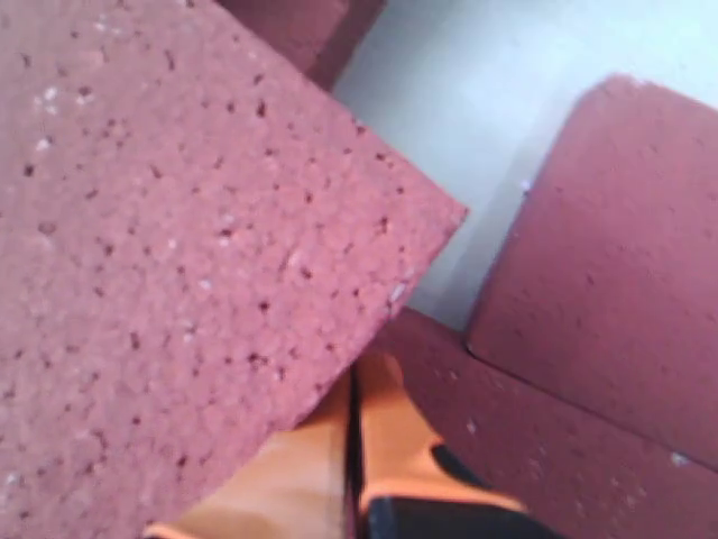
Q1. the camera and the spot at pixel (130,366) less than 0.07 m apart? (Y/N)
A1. N

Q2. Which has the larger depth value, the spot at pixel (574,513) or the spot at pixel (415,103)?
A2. spot at pixel (415,103)

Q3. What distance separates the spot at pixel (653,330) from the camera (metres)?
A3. 0.200

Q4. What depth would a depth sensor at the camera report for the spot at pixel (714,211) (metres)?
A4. 0.195

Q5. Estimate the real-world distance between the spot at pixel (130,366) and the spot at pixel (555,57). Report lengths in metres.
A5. 0.225

